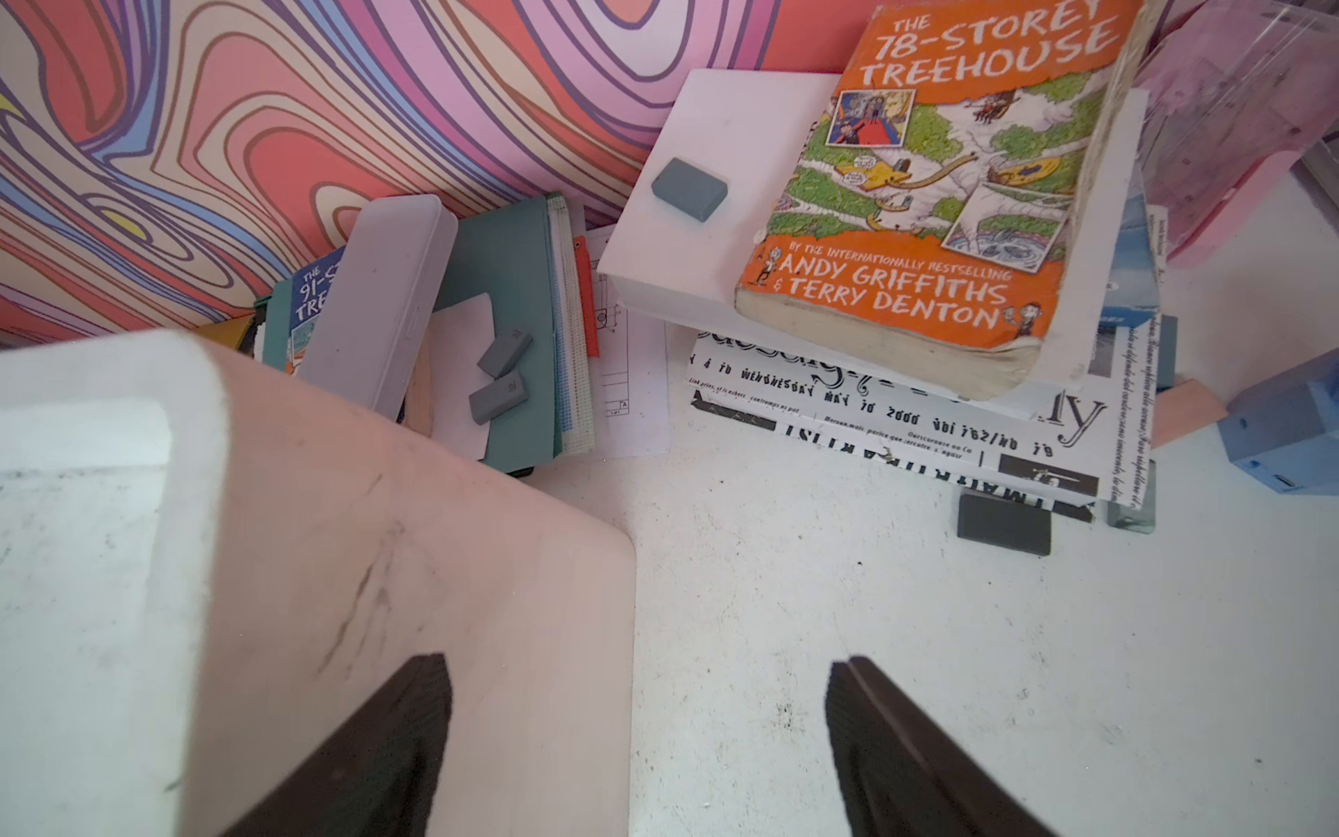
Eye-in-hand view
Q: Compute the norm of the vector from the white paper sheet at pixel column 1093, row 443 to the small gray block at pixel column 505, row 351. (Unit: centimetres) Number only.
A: 38.2
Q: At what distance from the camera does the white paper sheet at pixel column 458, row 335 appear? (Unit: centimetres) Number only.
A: 40.7
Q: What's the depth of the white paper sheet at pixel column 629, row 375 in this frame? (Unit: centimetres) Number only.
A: 38.1
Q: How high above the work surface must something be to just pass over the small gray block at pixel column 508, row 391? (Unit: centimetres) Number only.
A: 4.0
